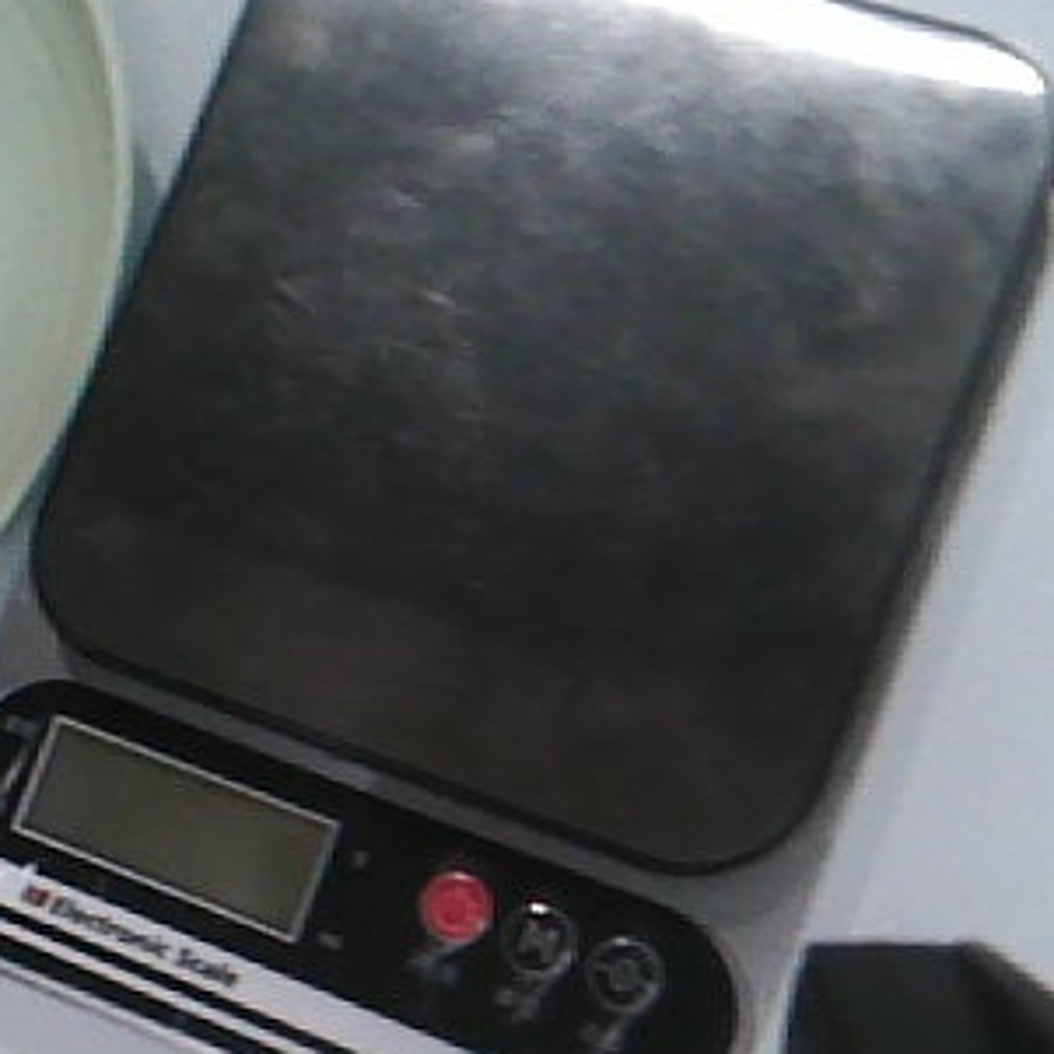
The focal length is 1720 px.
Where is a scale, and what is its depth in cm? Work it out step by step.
Position in the image: (558, 348)
Opposite edges: (96, 368), (876, 663)
Apparent size = sqrt((876 - 96)^2 + (663 - 368)^2) = 834 px
True size: about 13.6 cm
Depth = focal length * true size / apparent size = 1720 * 13.6 / 834 = 28.0 cm
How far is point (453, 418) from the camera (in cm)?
28.2
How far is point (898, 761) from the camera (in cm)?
29.9
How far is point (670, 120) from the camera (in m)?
0.28
